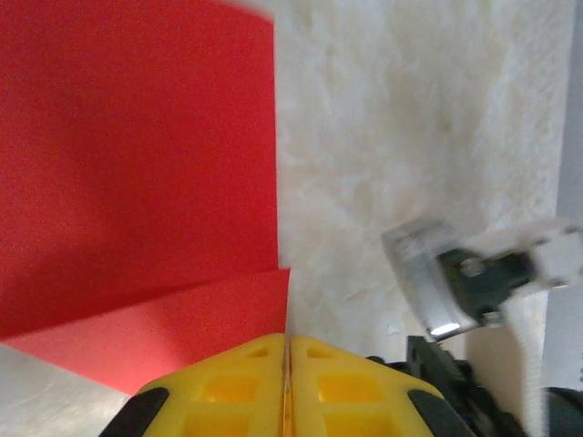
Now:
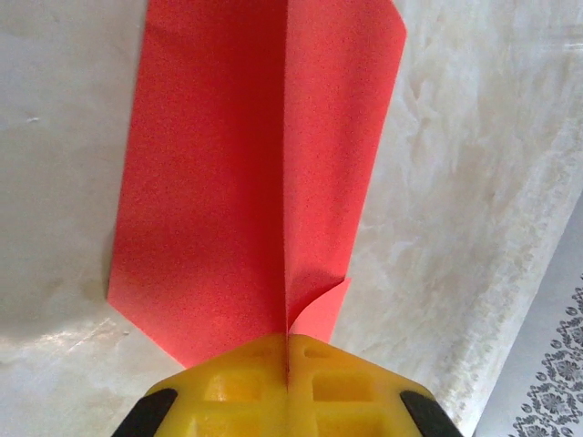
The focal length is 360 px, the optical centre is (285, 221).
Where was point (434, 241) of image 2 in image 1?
[393, 175]
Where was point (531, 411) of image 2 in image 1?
out of view
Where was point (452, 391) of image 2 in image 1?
hidden
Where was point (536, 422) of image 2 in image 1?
out of view
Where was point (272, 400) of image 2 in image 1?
on the gripper
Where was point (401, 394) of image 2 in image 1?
on the gripper
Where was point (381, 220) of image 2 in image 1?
[315, 153]
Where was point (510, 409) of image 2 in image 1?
[572, 362]
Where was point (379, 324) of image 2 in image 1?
[358, 268]
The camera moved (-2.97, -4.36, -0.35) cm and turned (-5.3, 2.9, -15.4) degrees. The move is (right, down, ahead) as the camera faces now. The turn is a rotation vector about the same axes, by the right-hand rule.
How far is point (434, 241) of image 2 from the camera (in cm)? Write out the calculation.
Match in image 1: (393, 175)
Lens distortion: small
With the camera's turn undone = (393, 175) rotated by (5.3, -2.9, 15.4) degrees = (388, 170)
Disparity in y = 170 - 241 = -71 px
Pixels from centre = 170 - 221 = -51 px
Depth = (focal length * move down - pixels from centre * move ahead) / disparity = (360 * (-4.36) - (-51) * (-0.35)) / (-71) = (-1569.6 - 17.85) / (-71) = -1587.45 / (-71) = 22.4 cm
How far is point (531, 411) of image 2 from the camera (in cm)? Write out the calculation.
Match in image 1: out of view, so can't triangulate
Depth by eye ≈ 58.2 cm
